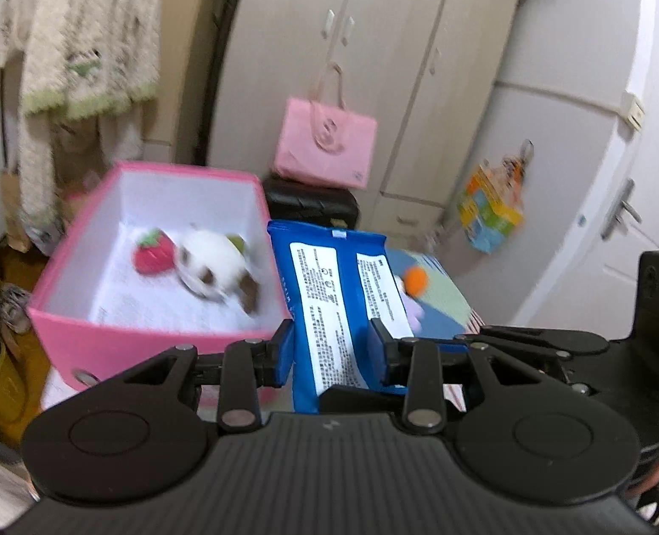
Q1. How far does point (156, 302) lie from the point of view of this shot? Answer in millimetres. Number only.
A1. 324

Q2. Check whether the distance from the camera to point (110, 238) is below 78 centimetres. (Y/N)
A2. Y.

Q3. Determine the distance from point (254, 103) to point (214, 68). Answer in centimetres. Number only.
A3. 25.1

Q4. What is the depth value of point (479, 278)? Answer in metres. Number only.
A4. 1.114

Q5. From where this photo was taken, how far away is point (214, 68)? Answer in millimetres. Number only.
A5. 951

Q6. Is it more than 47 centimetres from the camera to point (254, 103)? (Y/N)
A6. Y.

